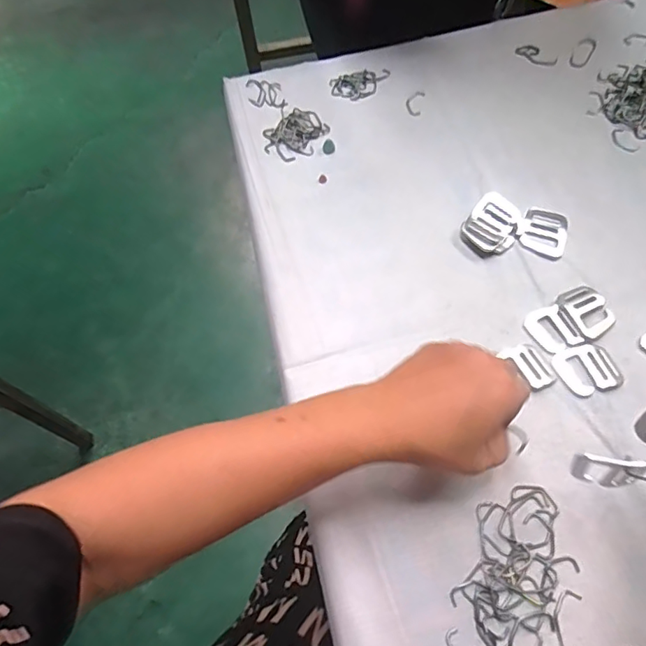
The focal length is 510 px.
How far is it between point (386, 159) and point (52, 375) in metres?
1.196

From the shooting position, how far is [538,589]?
13.50 inches

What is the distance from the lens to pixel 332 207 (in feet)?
1.701

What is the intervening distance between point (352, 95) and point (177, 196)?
1.325 meters

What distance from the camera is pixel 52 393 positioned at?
134.3 cm

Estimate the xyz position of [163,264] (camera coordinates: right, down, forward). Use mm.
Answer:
(-483, -177, 1536)

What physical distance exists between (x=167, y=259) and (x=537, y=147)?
124.0cm

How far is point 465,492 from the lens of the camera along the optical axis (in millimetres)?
375

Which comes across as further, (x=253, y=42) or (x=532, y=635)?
(x=253, y=42)

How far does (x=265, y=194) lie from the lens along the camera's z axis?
0.532m

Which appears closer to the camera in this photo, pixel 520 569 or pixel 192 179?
pixel 520 569

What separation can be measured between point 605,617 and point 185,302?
127.5cm

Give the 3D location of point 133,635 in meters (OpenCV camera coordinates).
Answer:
(-0.403, 0.661, 1.074)

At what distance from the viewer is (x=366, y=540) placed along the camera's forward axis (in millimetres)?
368

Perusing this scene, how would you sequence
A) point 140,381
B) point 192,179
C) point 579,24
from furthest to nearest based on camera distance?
point 192,179
point 140,381
point 579,24

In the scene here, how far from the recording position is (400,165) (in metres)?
0.538

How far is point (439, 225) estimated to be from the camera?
19.42 inches

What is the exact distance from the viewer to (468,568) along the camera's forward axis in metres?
0.352

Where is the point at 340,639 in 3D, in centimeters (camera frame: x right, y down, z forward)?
(1.2, 21.4, 34.3)

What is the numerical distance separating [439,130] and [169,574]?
1095 millimetres

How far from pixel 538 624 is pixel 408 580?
0.086 m

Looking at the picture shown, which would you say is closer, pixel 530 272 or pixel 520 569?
pixel 520 569

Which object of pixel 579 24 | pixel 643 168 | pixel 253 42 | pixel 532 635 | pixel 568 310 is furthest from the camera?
pixel 253 42
